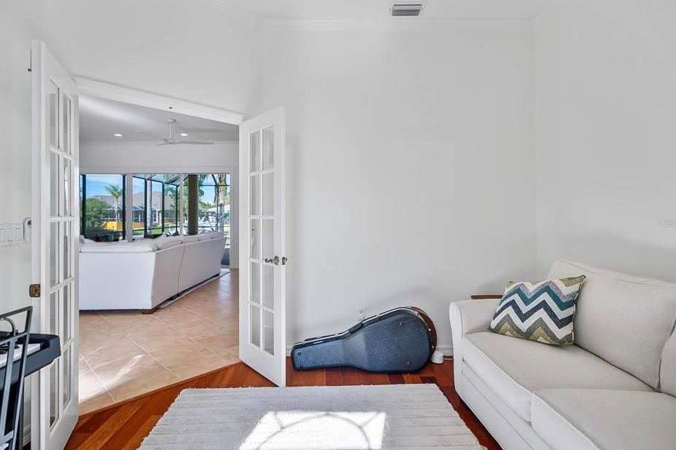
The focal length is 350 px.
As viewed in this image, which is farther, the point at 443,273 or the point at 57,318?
the point at 443,273

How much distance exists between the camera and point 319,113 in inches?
116

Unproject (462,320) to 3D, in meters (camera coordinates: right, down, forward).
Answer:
(0.77, 0.59, 2.18)

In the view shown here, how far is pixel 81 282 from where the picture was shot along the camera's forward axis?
4.19 metres

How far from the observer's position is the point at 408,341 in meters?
2.61

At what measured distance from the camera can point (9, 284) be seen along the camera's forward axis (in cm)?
167

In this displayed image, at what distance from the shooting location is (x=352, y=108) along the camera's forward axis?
2.96m

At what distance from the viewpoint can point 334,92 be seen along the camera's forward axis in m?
2.95

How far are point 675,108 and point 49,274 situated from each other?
10.5 ft

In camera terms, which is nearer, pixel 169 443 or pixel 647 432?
pixel 647 432

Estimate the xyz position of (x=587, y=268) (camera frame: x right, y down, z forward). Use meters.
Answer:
(1.45, 0.25, 2.08)

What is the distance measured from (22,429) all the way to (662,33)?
11.4ft

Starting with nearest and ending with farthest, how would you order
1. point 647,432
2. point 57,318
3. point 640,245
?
point 647,432, point 57,318, point 640,245

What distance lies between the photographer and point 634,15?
2063mm

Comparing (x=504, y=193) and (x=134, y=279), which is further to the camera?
(x=134, y=279)

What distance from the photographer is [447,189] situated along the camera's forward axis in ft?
9.83

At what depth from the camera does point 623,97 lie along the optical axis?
7.07ft

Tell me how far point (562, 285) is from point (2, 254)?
293 cm

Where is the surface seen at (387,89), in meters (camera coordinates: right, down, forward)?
(0.42, -1.15, 2.97)

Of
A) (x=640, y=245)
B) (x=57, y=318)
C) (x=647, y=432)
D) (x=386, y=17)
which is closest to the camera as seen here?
(x=647, y=432)

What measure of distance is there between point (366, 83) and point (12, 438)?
9.66ft

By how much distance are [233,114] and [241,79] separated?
301 millimetres

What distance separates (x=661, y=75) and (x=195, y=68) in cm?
285
